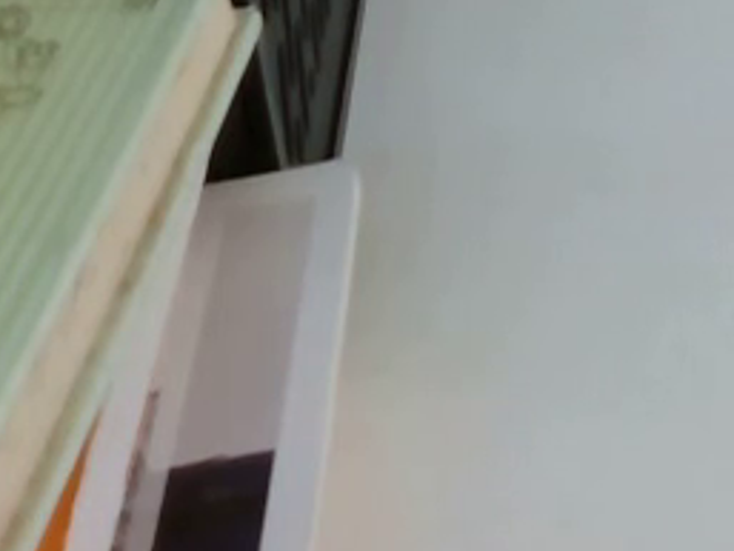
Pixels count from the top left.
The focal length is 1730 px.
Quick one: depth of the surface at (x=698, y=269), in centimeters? 39.7 cm
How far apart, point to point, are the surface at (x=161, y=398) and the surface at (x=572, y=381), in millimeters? 100 mm
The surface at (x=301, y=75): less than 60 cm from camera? yes
